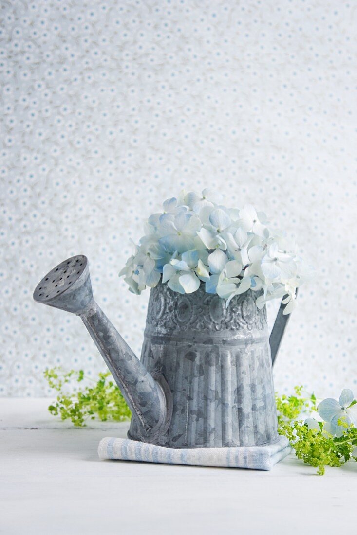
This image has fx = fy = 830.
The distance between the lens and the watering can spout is 75.3 cm.
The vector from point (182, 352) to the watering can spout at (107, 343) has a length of 7.7 cm.
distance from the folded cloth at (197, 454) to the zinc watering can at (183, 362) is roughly 8.6 cm
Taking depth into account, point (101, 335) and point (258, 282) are 15.5 cm apart.
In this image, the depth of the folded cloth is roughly 76.3 cm.
